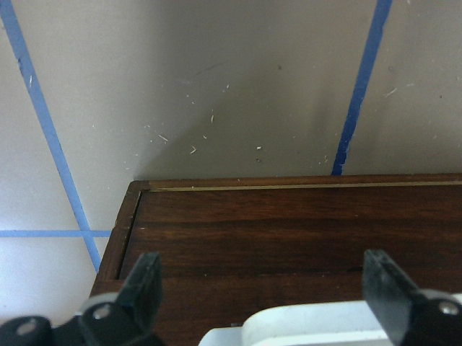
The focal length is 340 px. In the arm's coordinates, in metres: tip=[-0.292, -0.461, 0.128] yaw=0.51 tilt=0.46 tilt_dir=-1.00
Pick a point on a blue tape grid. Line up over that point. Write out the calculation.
Blue tape grid: pixel (356, 96)
Spot straight below the gripper: (248, 116)
Error right in the image ~ 0.083 m
Error up in the image ~ 0.015 m
Image right, in the arm's axes = (cos(yaw), sin(yaw)) = (cos(0.51), sin(0.51)) = (0.873, 0.488)
Image up, in the arm's axes = (-sin(yaw), cos(yaw)) = (-0.488, 0.873)
Move = error right * image right + error up * image up = 0.083 * (0.873, 0.488) + 0.015 * (-0.488, 0.873) = (0.065, 0.054) m
New position = tip + move = (-0.292, -0.461) + (0.065, 0.054) = (-0.227, -0.407) m
Length of the move = sqrt(0.065**2 + 0.054**2) = 0.085 m
Already lined up (within 0.02 m)? 0.085 >= 0.02, so no
